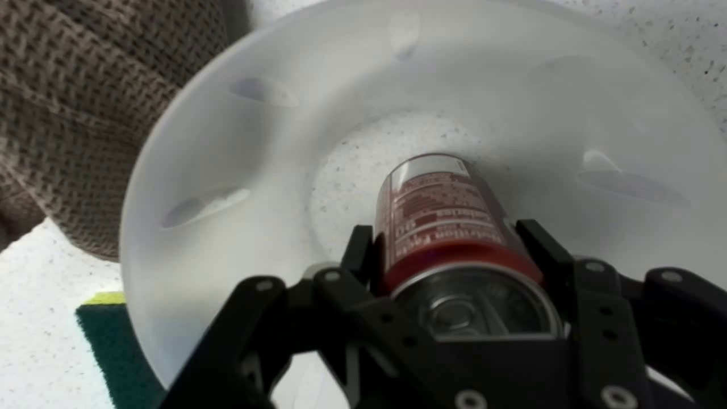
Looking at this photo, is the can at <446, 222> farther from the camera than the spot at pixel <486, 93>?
No.
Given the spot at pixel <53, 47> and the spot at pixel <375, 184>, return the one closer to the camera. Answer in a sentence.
Of the spot at pixel <53, 47> and the spot at pixel <375, 184>, the shallower in depth is the spot at pixel <53, 47>.
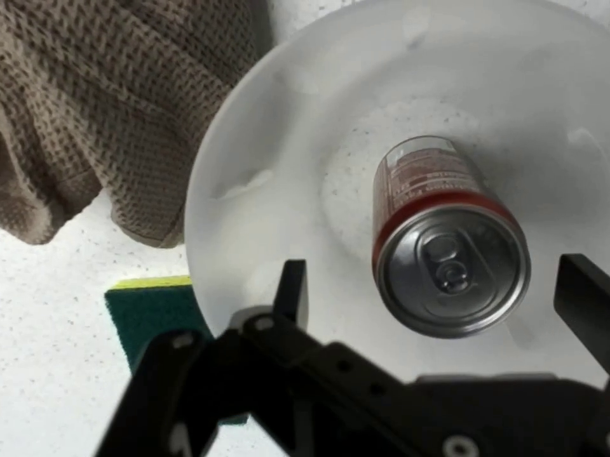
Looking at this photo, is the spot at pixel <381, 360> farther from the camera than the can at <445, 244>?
Yes.
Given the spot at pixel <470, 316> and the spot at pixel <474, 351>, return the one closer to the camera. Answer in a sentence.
Of the spot at pixel <470, 316> and the spot at pixel <474, 351>, the shallower in depth is the spot at pixel <470, 316>.
